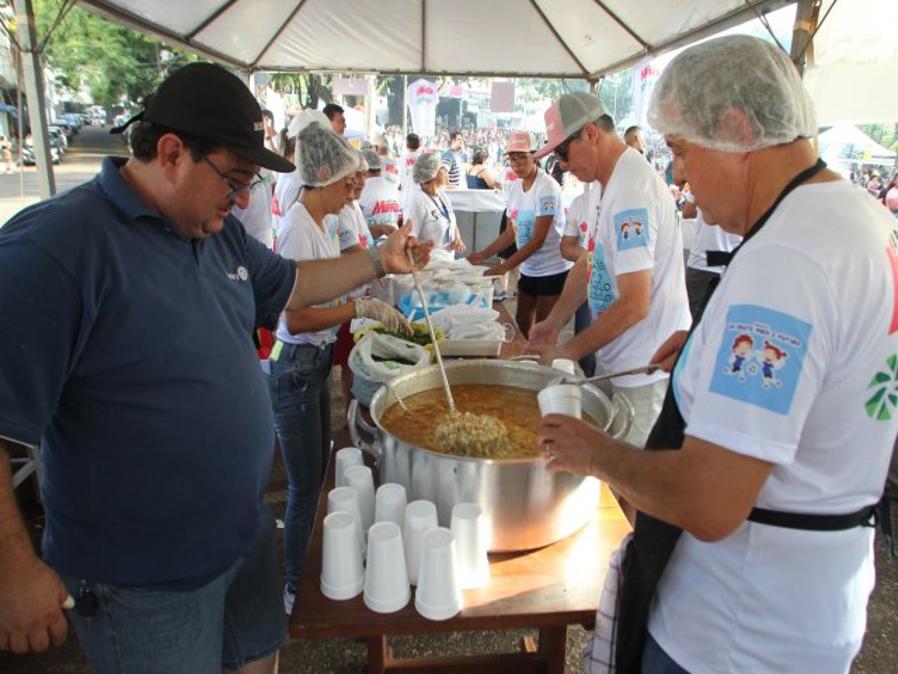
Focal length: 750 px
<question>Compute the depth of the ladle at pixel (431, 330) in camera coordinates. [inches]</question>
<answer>64.6</answer>
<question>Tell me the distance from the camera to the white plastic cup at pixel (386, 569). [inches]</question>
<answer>42.3</answer>
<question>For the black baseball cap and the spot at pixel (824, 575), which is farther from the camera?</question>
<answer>black baseball cap</answer>
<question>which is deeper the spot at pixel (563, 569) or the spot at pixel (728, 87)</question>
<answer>spot at pixel (563, 569)</answer>
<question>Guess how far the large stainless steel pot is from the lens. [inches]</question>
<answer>45.2</answer>
